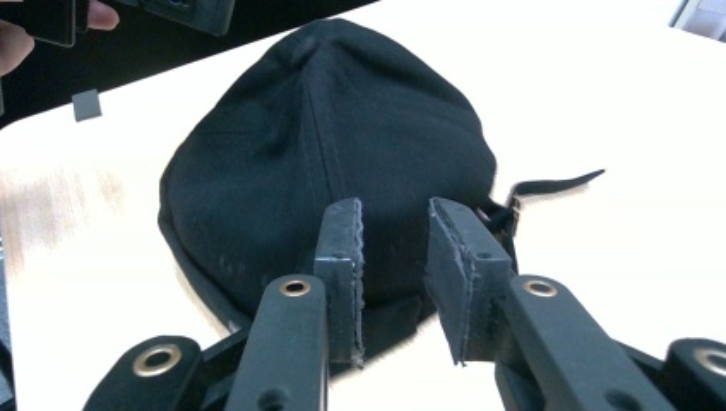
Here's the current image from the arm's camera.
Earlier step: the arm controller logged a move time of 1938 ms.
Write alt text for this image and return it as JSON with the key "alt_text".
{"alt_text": "View past two gripper jaws towards a black cap lying on a pale table"}

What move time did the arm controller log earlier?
1938 ms

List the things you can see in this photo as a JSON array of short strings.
["black cap", "pale table", "gripper jaws", "small grey square", "part of a hand", "dark device"]

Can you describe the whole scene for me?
A black fabric cap with a strap lies on a pale, brightly lit table, with the two dark jaws of a gripper in front of it. At the upper left, part of a hand and a dark device can be seen near the table's edge, along with a small grey square on the table.

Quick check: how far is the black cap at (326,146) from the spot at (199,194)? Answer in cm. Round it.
7cm

